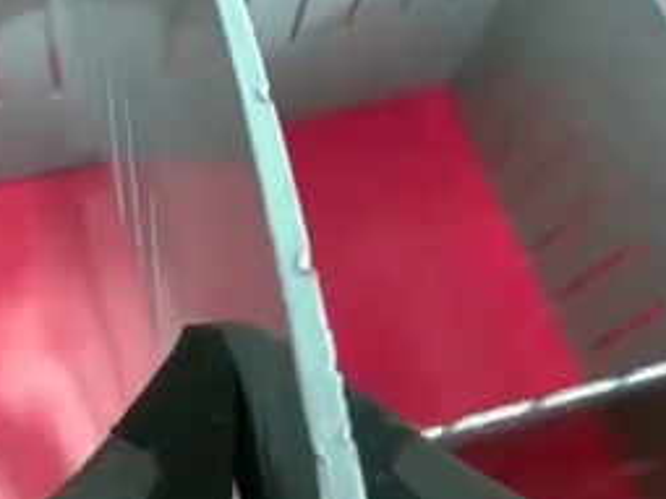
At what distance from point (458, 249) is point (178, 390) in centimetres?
42.0

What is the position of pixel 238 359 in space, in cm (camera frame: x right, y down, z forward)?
(-1.1, 1.2, 9.5)

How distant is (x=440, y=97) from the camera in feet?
1.75

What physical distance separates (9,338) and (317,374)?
0.37 metres

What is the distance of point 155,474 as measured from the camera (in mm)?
67

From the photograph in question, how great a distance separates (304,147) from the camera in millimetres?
498

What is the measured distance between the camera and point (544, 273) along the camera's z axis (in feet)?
1.61

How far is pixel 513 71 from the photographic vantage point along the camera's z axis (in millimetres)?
474

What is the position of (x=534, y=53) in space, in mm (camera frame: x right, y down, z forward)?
(99, -100, 456)

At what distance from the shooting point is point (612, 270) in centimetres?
44.5

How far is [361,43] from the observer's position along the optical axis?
0.46 metres

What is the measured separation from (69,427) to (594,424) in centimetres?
25.5

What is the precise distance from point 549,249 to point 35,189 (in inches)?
10.87

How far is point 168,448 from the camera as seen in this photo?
0.07 meters

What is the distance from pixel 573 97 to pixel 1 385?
311 mm

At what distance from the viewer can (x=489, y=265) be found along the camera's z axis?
0.50 meters

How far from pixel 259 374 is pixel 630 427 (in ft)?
1.28

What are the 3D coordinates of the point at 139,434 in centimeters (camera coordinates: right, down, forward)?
(-1.7, 1.6, 7.4)
